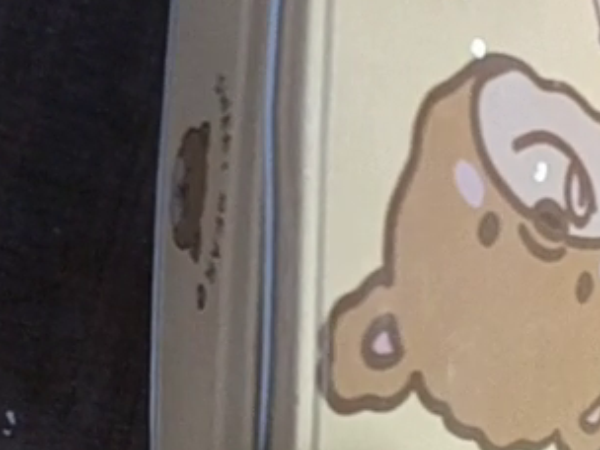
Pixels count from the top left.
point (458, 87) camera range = 101 millimeters
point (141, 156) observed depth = 144 millimeters
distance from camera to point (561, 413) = 115 millimeters
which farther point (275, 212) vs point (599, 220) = Point (599, 220)
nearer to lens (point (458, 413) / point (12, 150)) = Point (458, 413)
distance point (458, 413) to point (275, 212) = 44 millimeters
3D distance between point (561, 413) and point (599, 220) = 37 millimeters
